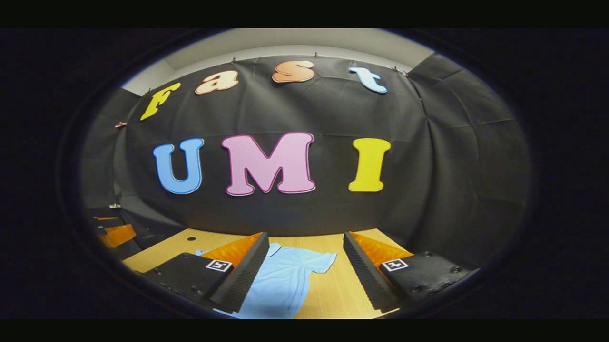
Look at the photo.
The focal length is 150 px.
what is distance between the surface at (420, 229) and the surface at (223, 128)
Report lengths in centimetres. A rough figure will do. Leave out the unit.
120
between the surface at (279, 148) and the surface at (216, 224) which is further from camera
surface at (216, 224)
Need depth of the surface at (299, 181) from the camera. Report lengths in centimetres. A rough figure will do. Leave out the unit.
58
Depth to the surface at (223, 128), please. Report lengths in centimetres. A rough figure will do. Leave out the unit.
47
